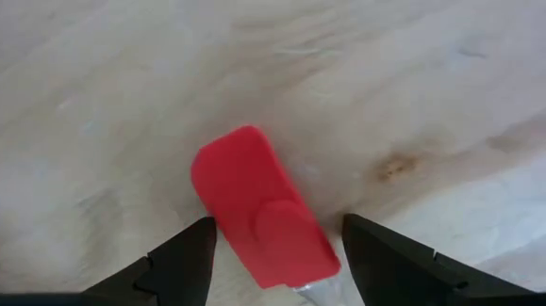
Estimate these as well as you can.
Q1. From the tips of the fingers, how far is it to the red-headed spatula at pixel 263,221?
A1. approx. 0.007 m

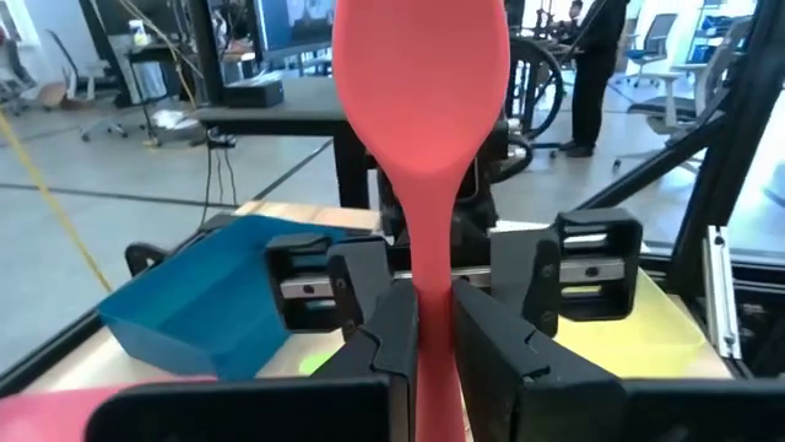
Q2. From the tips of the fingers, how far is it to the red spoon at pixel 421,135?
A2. approx. 0.043 m

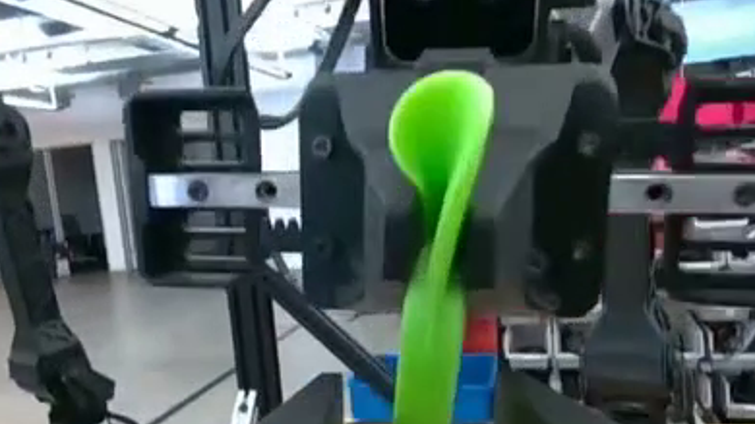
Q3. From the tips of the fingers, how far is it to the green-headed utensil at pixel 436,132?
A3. approx. 0.045 m

